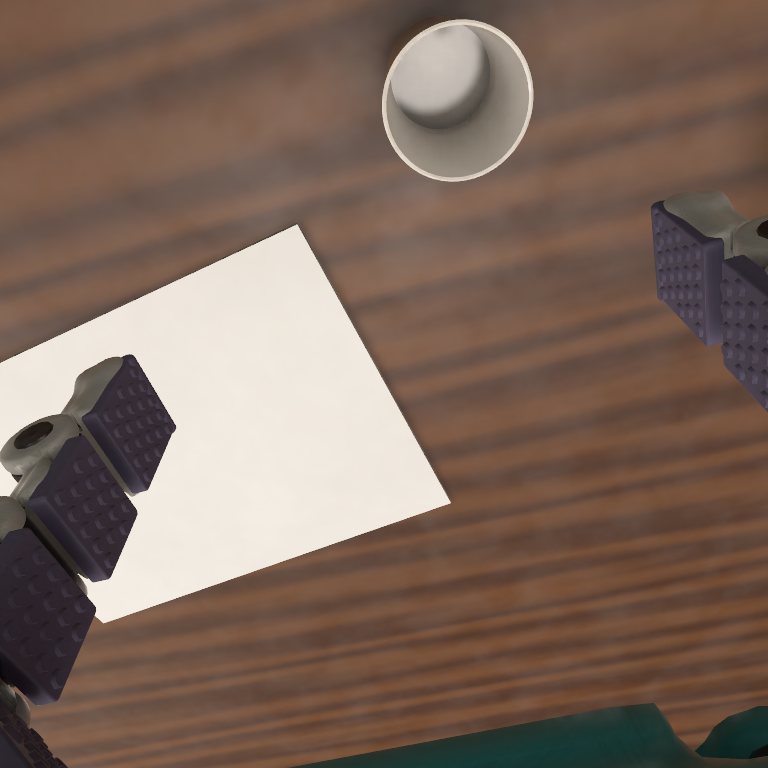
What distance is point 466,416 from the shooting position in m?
0.515

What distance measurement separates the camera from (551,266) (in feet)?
1.468

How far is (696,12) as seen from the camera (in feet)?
1.201

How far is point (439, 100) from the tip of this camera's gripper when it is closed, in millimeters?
276

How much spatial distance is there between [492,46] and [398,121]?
2.36 inches

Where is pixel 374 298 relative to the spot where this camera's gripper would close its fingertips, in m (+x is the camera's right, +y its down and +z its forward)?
(-0.008, -0.046, 0.308)

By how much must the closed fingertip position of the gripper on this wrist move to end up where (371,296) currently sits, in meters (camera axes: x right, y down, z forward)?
(-0.010, -0.047, 0.307)

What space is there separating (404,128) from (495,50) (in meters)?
0.060

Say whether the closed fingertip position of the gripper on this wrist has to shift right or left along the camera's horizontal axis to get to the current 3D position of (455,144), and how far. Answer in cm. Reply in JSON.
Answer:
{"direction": "right", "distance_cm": 3.8}

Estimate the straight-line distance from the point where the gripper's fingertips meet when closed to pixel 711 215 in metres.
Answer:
0.067

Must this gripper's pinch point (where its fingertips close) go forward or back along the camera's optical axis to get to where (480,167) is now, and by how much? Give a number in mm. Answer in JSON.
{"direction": "forward", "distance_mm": 177}

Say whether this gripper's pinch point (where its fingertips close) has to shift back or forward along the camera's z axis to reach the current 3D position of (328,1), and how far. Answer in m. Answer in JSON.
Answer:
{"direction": "forward", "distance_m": 0.210}

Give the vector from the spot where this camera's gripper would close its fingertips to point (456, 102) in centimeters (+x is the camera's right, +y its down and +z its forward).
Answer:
(4.0, -14.9, 23.1)

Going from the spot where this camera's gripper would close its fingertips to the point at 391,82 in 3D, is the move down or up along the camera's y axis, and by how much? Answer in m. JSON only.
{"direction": "up", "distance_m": 0.157}

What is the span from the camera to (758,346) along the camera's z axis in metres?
0.105

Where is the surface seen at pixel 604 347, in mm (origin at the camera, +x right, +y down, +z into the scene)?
(162, -27, 484)

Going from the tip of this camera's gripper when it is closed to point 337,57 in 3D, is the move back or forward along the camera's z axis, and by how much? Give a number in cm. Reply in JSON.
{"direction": "forward", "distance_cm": 22.5}

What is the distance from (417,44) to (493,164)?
98 mm

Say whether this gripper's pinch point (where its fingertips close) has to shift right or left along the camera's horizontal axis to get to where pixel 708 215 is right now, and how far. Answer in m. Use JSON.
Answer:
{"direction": "right", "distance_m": 0.058}

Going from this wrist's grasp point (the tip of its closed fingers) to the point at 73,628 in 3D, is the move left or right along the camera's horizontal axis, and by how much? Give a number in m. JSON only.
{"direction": "left", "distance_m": 0.054}
